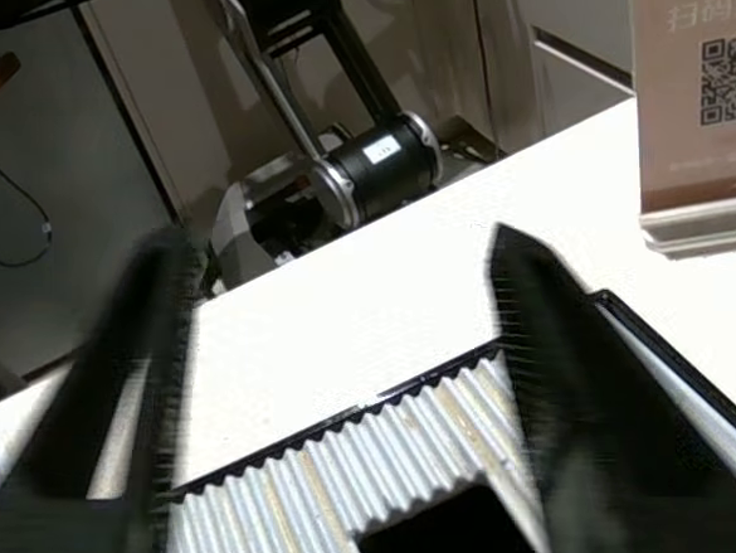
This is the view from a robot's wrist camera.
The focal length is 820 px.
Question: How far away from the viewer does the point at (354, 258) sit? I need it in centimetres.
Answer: I'd say 46.4 cm.

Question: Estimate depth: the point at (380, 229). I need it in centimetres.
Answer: Looks like 47.8 cm.

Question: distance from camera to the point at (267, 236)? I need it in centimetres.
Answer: The point at (267, 236) sits about 150.0 cm away.

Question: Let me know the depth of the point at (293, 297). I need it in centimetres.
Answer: The camera is 45.0 cm from the point at (293, 297).

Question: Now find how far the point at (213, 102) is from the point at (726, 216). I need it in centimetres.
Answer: Around 142.5 cm.

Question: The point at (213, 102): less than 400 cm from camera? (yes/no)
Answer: yes

